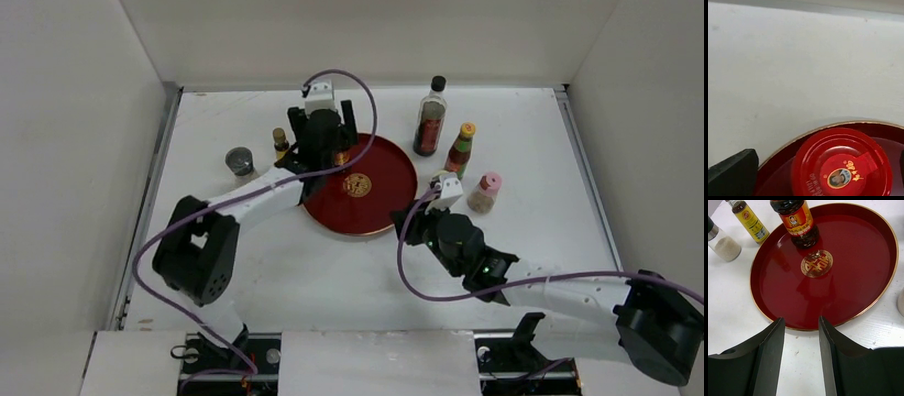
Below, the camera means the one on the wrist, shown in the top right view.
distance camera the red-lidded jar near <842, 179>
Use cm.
17.3 cm, roughly.

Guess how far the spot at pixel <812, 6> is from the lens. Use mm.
Looks like 437 mm.

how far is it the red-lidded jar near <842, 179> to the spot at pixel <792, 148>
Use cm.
It comes to 13.6 cm.

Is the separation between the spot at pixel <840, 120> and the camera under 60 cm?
yes

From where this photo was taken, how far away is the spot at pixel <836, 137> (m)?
Estimated at 0.187 m.

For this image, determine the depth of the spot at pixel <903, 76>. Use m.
0.377 m or so.

